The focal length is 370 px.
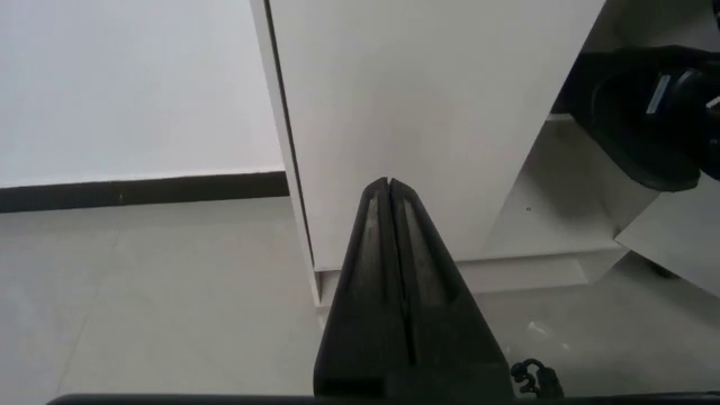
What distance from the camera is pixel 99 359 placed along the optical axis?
63.1 centimetres

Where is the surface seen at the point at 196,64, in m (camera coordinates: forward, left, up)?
(0.590, 0.262, 0.234)

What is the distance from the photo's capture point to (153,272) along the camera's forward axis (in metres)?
0.720

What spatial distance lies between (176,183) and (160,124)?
0.469 feet

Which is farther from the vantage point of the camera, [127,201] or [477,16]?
[127,201]

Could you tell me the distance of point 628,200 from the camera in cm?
59.0

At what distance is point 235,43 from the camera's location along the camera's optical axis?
570mm

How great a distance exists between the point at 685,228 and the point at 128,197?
999 millimetres

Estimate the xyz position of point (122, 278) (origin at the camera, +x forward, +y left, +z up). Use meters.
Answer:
(0.714, 0.463, -0.138)

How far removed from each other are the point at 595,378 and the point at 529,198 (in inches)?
13.35

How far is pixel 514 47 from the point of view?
0.310 meters

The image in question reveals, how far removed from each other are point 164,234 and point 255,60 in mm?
421

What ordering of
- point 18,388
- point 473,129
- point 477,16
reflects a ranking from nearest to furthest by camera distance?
point 477,16
point 473,129
point 18,388

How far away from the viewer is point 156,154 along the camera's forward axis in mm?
719

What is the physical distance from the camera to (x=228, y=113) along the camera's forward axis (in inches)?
26.04

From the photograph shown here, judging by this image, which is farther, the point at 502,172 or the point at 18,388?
the point at 18,388

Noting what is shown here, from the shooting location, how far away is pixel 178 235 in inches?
30.11
